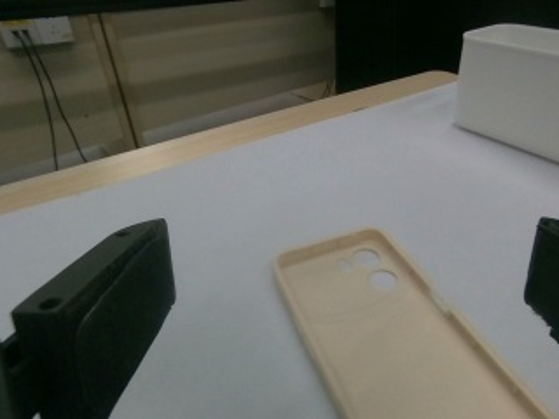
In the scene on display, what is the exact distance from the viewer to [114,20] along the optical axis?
1.237m

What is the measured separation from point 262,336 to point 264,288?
1.32 inches

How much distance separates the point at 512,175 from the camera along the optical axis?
32.2 centimetres

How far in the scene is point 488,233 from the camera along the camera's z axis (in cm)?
26.1

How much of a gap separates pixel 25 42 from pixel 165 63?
41.3cm

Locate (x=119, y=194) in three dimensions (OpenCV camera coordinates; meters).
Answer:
(-0.129, -0.012, 0.318)

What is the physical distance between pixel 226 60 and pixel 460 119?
129.2cm

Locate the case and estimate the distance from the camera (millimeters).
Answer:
(402,337), 197 millimeters

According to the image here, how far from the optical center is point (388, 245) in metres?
0.251

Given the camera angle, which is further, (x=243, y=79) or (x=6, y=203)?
(x=243, y=79)

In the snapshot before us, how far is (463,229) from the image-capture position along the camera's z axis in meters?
0.266

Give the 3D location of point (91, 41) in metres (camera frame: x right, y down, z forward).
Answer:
(-0.581, -0.525, 1.224)

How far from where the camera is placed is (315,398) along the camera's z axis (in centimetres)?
17.4

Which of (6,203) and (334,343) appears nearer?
(334,343)

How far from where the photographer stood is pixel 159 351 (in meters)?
0.199

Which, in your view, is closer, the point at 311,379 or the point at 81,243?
the point at 311,379

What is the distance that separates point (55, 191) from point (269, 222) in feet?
0.731

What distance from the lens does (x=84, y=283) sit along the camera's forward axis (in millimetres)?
66
